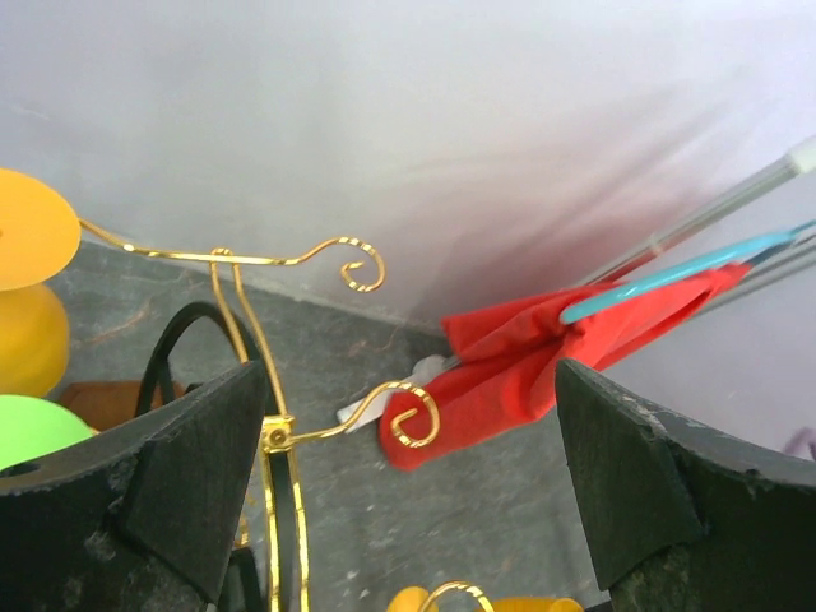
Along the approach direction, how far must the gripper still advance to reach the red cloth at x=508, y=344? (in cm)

Estimated 19.7 centimeters.

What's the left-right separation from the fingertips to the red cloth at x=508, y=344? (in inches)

My estimate is 3.7 inches right.

